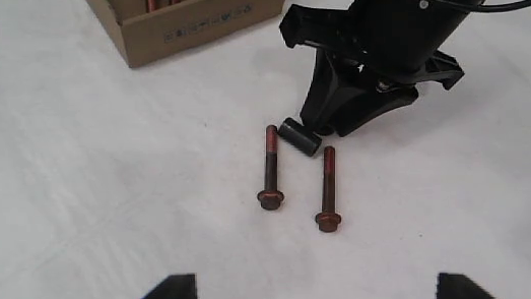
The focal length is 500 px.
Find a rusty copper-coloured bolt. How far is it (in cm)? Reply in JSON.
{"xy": [327, 220], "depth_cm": 36.2}
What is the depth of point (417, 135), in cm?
42.7
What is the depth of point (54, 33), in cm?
40.5
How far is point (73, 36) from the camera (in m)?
0.407
